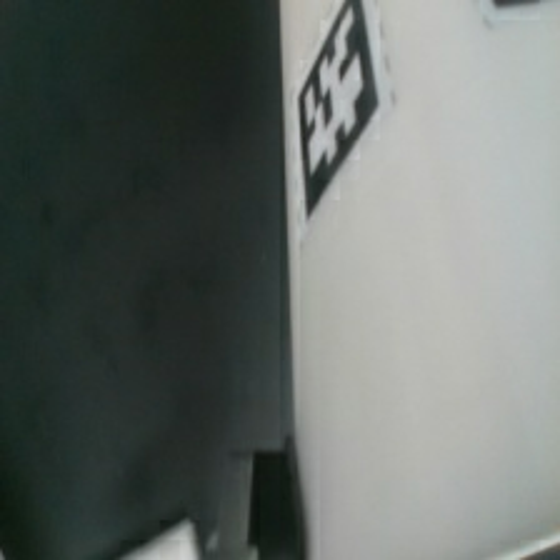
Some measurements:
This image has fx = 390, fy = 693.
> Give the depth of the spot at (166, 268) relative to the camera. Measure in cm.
21.4
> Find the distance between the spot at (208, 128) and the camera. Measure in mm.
208
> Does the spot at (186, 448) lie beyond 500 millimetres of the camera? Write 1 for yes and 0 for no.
0
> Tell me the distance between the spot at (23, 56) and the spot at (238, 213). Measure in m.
0.112
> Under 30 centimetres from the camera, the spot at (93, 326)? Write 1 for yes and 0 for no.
1
